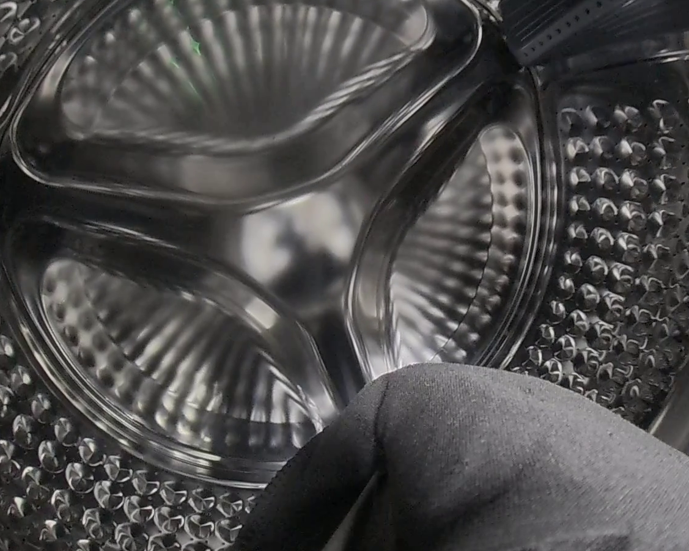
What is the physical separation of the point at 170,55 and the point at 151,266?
149 mm

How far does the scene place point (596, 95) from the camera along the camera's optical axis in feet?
0.598

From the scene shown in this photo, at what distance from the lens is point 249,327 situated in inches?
9.47

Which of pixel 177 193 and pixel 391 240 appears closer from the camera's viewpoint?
pixel 177 193

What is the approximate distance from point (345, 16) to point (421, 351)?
29.4cm

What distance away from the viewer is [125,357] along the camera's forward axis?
0.778 feet

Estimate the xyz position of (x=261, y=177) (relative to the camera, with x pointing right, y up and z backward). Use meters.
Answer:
(-0.056, 0.065, -0.208)

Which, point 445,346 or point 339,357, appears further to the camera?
point 445,346

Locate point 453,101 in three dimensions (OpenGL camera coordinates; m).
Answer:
(0.081, 0.141, -0.227)

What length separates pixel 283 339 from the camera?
9.61 inches

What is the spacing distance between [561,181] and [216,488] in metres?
0.450

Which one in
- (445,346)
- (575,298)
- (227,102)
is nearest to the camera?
(227,102)

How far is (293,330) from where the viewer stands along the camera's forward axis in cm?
24.2

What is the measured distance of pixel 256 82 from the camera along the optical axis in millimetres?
201

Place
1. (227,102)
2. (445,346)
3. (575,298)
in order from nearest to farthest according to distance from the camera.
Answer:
1. (227,102)
2. (575,298)
3. (445,346)

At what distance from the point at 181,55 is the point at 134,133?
2.46 inches

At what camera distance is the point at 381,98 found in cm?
21.5

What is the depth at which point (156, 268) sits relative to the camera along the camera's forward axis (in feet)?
0.726

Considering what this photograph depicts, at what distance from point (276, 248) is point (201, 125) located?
98 millimetres

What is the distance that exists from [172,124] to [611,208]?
1.119 feet

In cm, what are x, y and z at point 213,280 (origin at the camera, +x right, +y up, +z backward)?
(-9.5, -0.3, -22.7)

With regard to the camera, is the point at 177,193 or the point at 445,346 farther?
the point at 445,346

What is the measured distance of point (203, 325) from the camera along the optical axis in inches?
9.43
